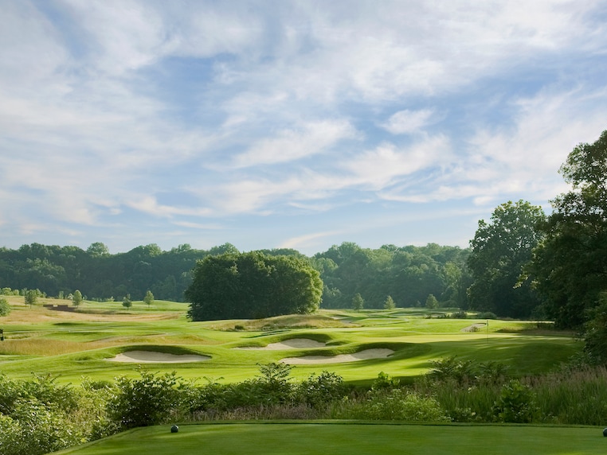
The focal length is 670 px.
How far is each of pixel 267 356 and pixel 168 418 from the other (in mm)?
15962

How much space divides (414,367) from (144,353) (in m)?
12.6

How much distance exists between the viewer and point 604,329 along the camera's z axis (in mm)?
20514

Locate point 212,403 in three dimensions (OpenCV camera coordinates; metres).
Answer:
(-1.85, 3.58, 13.48)

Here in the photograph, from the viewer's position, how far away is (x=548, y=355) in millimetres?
22995

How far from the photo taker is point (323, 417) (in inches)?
468

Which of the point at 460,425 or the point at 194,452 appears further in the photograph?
the point at 460,425

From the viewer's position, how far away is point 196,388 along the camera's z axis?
575 inches

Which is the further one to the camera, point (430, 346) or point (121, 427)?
point (430, 346)

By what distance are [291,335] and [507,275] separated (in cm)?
4648

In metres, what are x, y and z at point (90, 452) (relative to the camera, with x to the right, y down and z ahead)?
(-2.43, 2.58, 7.64)

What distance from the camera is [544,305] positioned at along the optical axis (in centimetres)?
4318

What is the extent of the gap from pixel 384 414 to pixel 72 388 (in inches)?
296

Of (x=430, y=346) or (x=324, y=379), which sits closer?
(x=324, y=379)

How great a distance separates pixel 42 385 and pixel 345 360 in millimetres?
15320

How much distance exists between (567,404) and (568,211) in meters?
23.2

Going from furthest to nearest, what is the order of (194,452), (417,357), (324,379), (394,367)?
(417,357), (394,367), (324,379), (194,452)

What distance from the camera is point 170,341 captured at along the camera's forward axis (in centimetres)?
3409

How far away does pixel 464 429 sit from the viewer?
8.76 metres

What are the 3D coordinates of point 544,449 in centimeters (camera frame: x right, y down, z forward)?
(264, 244, 711)

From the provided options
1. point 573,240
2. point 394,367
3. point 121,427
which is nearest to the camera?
point 121,427

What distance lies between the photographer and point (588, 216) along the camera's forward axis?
3287cm

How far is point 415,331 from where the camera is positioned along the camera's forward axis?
42391 mm
